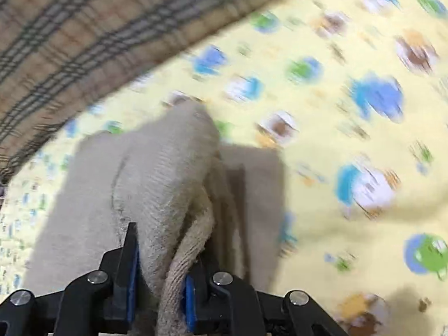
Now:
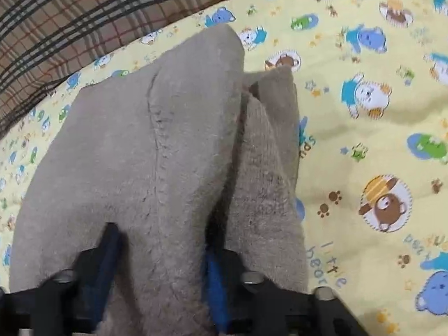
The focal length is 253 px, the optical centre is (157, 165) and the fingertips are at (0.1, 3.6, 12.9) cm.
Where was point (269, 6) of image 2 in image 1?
[264, 45]
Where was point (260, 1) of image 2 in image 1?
[253, 36]
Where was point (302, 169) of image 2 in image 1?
[278, 271]
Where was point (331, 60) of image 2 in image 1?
[334, 129]
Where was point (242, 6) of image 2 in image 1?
[233, 44]
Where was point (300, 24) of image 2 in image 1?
[299, 73]
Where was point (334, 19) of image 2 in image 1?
[339, 65]
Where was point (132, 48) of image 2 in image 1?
[122, 96]
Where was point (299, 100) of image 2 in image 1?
[290, 188]
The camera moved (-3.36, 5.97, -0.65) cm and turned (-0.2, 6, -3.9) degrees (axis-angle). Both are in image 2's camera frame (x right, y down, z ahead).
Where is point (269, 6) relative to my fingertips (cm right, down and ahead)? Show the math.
Match in image 1: (264, 45)
Lens distortion: too large to triangulate
Depth by eye ≈ 19.6 cm
Right of the camera ≈ 11.1 cm
Down from the camera ≈ -15.7 cm
Offset = (right, down, depth) - fingertips = (11.1, -15.7, 19.6) - (0.1, 3.6, 12.9) = (11.0, -19.3, 6.7) cm
Between the fingers? no
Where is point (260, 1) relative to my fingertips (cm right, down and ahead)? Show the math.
Match in image 1: (253, 36)
Lens distortion: too large to triangulate
Depth by eye ≈ 20.6 cm
Right of the camera ≈ 10.6 cm
Down from the camera ≈ -17.0 cm
Offset = (right, down, depth) - fingertips = (10.6, -17.0, 20.6) - (0.1, 3.6, 12.9) = (10.5, -20.6, 7.7) cm
Between the fingers? no
